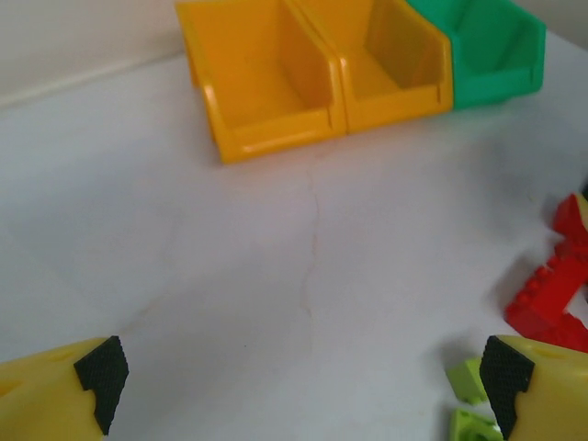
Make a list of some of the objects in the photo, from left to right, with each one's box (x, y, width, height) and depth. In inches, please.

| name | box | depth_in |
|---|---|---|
| yellow plastic bin | [176, 0, 170, 163] | 16.4 |
| yellow plastic bin | [294, 0, 159, 132] | 16.7 |
| green plastic bin | [408, 0, 138, 108] | 16.7 |
| lime green toy brick | [447, 357, 41, 48] | 9.0 |
| red toy brick | [505, 246, 83, 92] | 10.0 |
| red toy brick | [530, 313, 58, 39] | 9.8 |

